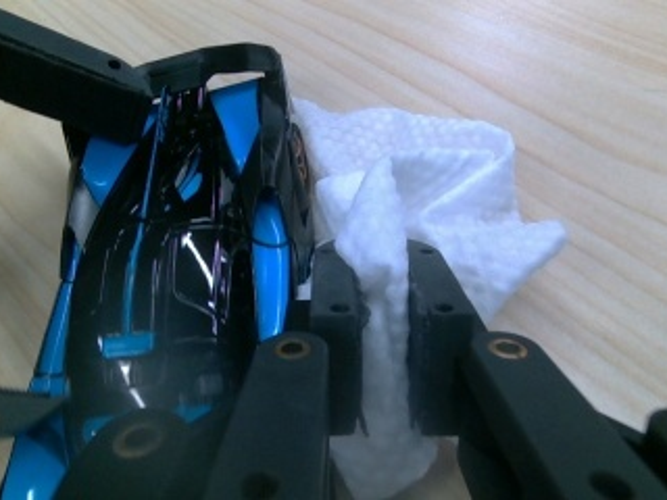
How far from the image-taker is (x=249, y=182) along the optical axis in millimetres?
112

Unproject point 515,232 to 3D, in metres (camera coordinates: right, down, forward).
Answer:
(0.039, -0.004, 0.096)

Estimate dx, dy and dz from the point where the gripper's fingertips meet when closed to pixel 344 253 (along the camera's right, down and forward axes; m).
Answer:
(-0.007, -0.006, -0.027)

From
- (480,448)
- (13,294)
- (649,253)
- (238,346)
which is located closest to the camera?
(480,448)

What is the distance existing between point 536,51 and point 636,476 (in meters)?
0.145

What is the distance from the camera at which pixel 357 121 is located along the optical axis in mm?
121

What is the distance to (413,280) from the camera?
78 mm

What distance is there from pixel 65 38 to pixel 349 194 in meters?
0.083

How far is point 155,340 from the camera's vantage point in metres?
0.093

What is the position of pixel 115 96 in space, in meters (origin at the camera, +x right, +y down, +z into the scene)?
(-0.057, -0.040, 0.117)

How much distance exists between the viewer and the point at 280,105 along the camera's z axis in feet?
0.398

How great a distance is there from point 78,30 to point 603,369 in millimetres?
248

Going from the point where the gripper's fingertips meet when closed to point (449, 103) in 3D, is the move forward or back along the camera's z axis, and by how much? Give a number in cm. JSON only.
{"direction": "forward", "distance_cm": 3.6}

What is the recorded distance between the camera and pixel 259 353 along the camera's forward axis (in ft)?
0.214

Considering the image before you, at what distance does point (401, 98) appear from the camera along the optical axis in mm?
153

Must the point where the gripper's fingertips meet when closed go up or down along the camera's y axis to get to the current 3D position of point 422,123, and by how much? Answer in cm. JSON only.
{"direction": "up", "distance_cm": 3.8}

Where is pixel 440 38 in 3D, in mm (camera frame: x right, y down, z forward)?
(39, -77, 163)

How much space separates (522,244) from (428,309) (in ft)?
0.116

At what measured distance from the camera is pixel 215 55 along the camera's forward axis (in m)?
0.131

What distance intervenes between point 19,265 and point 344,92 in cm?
12.4

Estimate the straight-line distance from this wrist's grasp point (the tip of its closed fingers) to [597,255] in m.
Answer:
0.059

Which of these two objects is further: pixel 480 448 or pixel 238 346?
pixel 238 346

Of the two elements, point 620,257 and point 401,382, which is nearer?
point 401,382

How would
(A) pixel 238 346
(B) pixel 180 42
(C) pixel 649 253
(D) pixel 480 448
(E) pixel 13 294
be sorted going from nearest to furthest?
(D) pixel 480 448 < (A) pixel 238 346 < (C) pixel 649 253 < (E) pixel 13 294 < (B) pixel 180 42

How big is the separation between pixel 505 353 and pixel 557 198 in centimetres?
7.6

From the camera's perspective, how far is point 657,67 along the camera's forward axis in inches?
5.50

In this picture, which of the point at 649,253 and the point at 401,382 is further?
the point at 649,253
